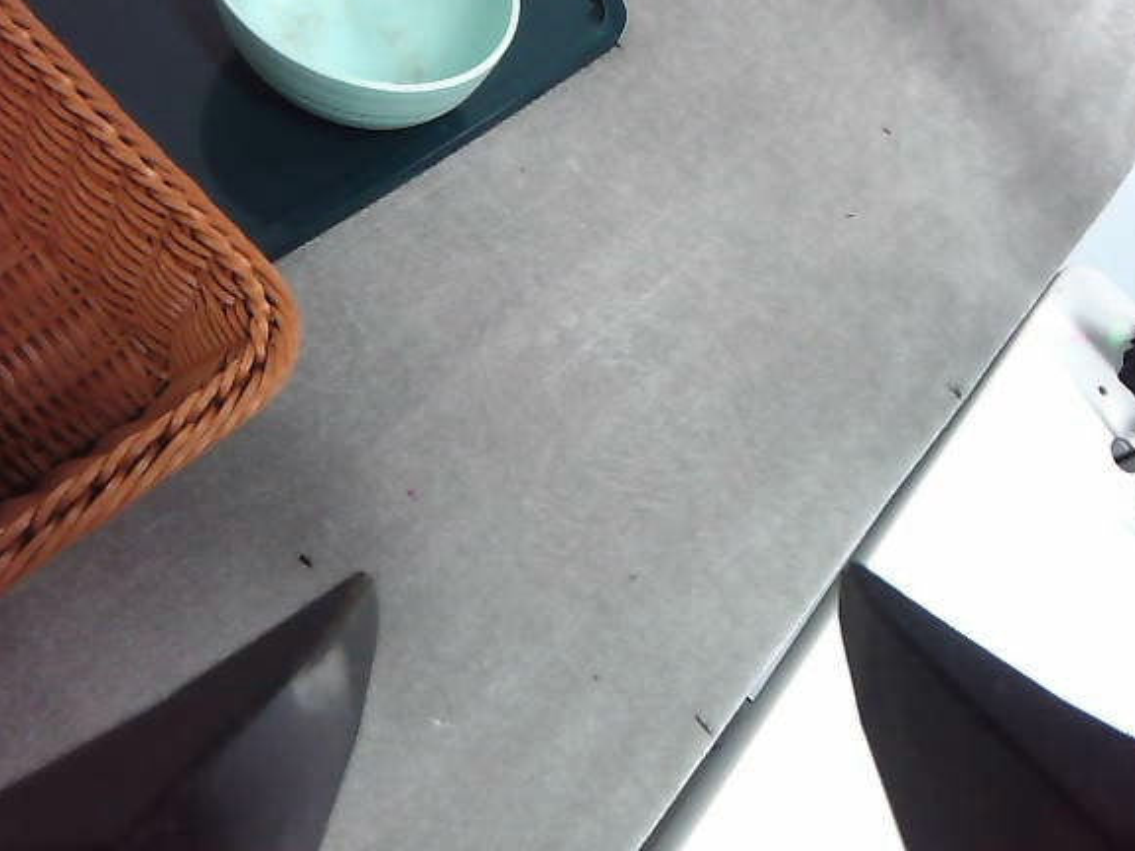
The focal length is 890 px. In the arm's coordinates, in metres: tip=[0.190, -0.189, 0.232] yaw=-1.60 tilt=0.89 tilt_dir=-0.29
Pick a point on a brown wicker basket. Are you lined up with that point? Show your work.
Brown wicker basket: pixel (83, 300)
Going straight down, the gripper lands at: (423, 756)
Gap right in the picture ≈ -0.132 m
Gap up in the picture ≈ 0.138 m
Picture right, in the arm's axes = (cos(yaw), sin(yaw)) = (cos(-1.60), sin(-1.60)) = (-0.029, -1.000)
Picture up, in the arm's axes = (-sin(yaw), cos(yaw)) = (1.000, -0.029)
Move = gap right * picture right + gap up * picture up = -0.132 * (-0.029, -1.000) + 0.138 * (1.000, -0.029) = (0.142, 0.128) m
Target = tip + move = (0.190, -0.189) + (0.142, 0.128) = (0.332, -0.061) m
Distance to move = sqrt(0.142^2 + 0.128^2) = 0.191 m
Lined up (within 0.02 m)? 0.191 >= 0.02, so no
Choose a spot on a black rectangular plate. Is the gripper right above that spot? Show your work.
Black rectangular plate: pixel (556, 2)
Going straight down, the gripper lands at: (423, 756)
Gap right in the picture ≈ 0.030 m
Gap up in the picture ≈ 0.353 m
Picture right, in the arm's axes = (cos(yaw), sin(yaw)) = (cos(-1.60), sin(-1.60)) = (-0.029, -1.000)
Picture up, in the arm's axes = (-sin(yaw), cos(yaw)) = (1.000, -0.029)
Move = gap right * picture right + gap up * picture up = 0.030 * (-0.029, -1.000) + 0.353 * (1.000, -0.029) = (0.352, -0.040) m
Target = tip + move = (0.190, -0.189) + (0.352, -0.040) = (0.542, -0.229) m
Distance to move = sqrt(0.352^2 + (-0.040)^2) = 0.354 m
Lined up (within 0.02 m)? 0.354 >= 0.02, so no
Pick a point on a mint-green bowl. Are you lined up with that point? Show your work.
Mint-green bowl: pixel (361, 14)
Going straight down, the gripper lands at: (423, 756)
Gap right in the picture ≈ -0.061 m
Gap up in the picture ≈ 0.304 m
Picture right, in the arm's axes = (cos(yaw), sin(yaw)) = (cos(-1.60), sin(-1.60)) = (-0.029, -1.000)
Picture up, in the arm's axes = (-sin(yaw), cos(yaw)) = (1.000, -0.029)
Move = gap right * picture right + gap up * picture up = -0.061 * (-0.029, -1.000) + 0.304 * (1.000, -0.029) = (0.306, 0.052) m
Target = tip + move = (0.190, -0.189) + (0.306, 0.052) = (0.496, -0.137) m
Distance to move = sqrt(0.306^2 + 0.052^2) = 0.310 m
Lined up (within 0.02 m)? 0.310 >= 0.02, so no
